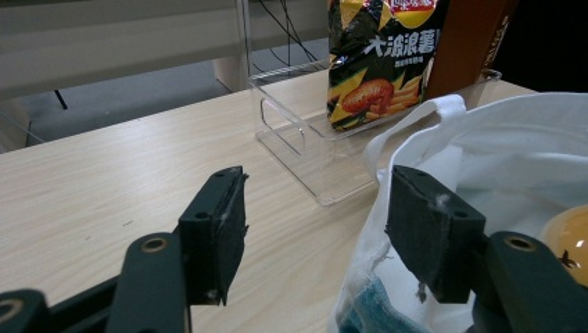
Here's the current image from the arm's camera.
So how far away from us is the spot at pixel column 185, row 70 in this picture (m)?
2.299 m.
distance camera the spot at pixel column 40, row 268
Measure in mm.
239 mm.
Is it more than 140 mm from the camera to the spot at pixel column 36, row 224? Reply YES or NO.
YES.
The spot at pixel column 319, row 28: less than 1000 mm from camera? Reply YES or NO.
NO.
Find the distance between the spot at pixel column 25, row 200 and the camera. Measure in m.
0.299 m.
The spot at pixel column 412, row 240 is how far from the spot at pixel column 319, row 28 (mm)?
1886 mm.
